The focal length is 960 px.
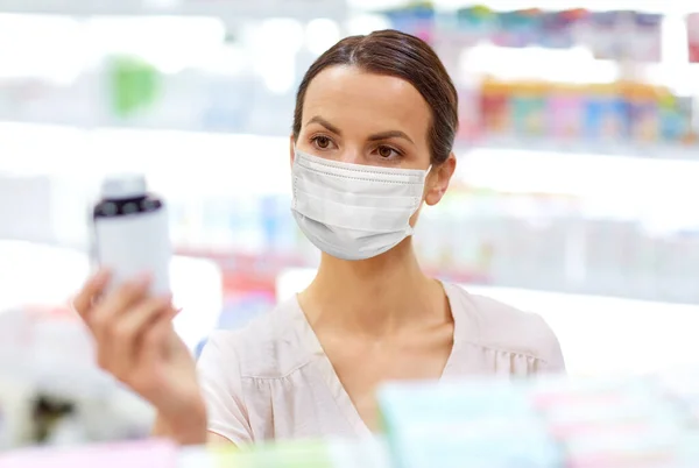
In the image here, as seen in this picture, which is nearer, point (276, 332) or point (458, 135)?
point (276, 332)

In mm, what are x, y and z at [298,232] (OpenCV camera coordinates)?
(-194, -7, 3662)

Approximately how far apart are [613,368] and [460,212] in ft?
2.90

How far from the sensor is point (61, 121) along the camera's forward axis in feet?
12.6

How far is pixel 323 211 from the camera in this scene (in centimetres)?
173

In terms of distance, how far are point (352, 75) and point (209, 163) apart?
233 cm

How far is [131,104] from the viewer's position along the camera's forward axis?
3.80 metres

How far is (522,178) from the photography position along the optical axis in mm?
3623

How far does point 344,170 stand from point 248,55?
208 centimetres

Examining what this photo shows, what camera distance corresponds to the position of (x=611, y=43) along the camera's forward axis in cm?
317

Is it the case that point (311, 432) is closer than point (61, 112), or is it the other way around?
point (311, 432)

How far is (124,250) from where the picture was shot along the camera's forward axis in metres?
0.74

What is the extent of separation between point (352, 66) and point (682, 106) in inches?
71.8

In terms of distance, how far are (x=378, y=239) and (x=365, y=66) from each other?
0.31 meters

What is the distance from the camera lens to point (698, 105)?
314cm

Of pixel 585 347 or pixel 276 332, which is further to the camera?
pixel 585 347

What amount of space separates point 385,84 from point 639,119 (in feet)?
5.79

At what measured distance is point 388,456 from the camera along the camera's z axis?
661 mm

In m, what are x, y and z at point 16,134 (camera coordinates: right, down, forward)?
(-1.44, -0.43, 4.14)

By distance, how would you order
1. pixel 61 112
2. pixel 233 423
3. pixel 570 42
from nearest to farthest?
pixel 233 423
pixel 570 42
pixel 61 112

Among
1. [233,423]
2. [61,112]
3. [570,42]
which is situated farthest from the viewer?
[61,112]

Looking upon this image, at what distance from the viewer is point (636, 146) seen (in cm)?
318

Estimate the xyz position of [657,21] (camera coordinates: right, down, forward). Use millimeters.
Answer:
(1011, -697, 3135)
